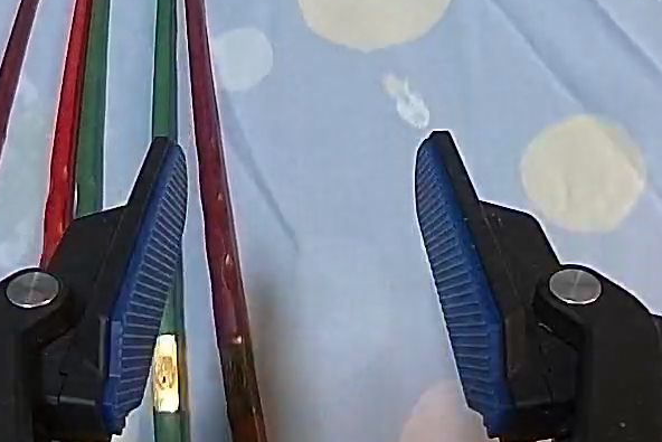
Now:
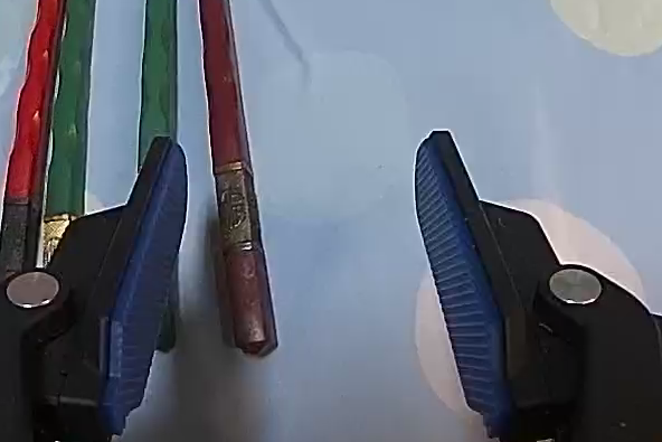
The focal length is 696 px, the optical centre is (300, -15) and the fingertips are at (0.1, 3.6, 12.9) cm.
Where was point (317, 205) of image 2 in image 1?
[307, 375]
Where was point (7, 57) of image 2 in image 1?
[23, 221]
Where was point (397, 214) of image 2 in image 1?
[378, 378]
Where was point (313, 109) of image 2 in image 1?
[305, 291]
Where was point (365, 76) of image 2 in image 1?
[351, 260]
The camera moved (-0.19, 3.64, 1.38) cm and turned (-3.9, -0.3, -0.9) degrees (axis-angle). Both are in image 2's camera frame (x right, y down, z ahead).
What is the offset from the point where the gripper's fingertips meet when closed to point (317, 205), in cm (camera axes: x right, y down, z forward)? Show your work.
Match in image 1: (307, 375)
Lens distortion: too large to triangulate
Estimated depth ≈ 13.9 cm
Right of the camera = (x - centre x) · depth / focal length = (317 - 300) · 13.9 / 696 = 0.3 cm
Down from the camera = (y - centre y) · depth / focal length = (205 - (-15)) · 13.9 / 696 = 4.4 cm
From the fingertips = (right, down, depth) - fingertips = (0.3, 4.4, 13.9) - (0.1, 3.6, 12.9) = (0.2, 0.8, 1.0) cm
Is that point where the fingertips would close? maybe
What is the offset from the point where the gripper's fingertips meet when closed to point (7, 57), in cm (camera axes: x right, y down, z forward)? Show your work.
Match in image 1: (23, 221)
Lens distortion: too large to triangulate
Estimated depth ≈ 17.7 cm
Right of the camera ≈ -8.0 cm
Down from the camera ≈ 2.0 cm
From the fingertips = (right, down, depth) - fingertips = (-8.0, 2.0, 17.7) - (0.1, 3.6, 12.9) = (-8.1, -1.6, 4.8) cm
Is that point where the fingertips would close? no
